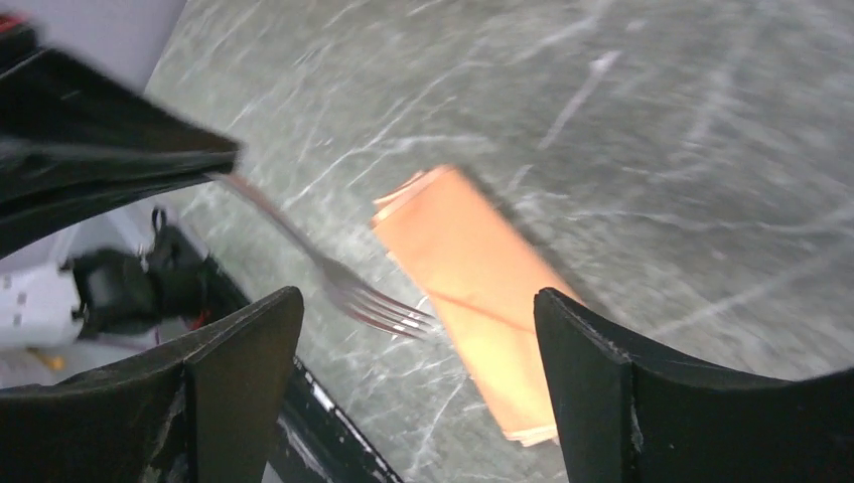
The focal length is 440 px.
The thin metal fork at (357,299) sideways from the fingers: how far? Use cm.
left 7.6 centimetres
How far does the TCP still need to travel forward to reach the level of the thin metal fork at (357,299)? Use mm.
about 165 millimetres
